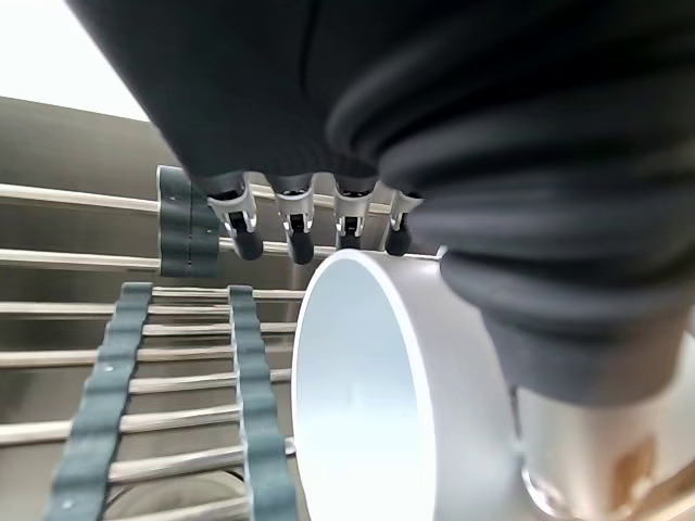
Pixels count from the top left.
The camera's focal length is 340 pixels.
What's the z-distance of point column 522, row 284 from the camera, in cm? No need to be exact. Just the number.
5
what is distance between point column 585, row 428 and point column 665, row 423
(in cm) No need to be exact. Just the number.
4
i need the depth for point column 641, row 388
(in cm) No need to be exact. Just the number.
6
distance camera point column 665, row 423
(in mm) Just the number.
80
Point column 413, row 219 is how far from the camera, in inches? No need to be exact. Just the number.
3
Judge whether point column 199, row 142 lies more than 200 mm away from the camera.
No
